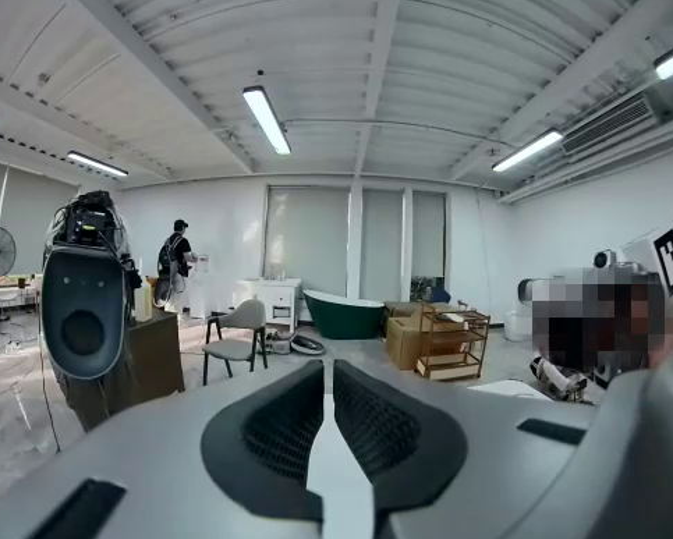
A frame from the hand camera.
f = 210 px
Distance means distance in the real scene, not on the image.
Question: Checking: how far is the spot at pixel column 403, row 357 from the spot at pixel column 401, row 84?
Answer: Approx. 10 feet.

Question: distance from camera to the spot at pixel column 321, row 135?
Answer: Approx. 9 feet.

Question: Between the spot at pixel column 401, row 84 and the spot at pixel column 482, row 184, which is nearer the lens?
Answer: The spot at pixel column 401, row 84.

